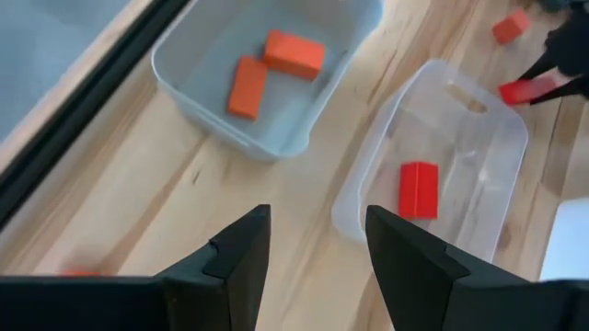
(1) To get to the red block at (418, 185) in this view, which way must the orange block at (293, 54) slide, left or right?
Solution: right
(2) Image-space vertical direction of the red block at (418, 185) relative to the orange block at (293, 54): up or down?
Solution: down
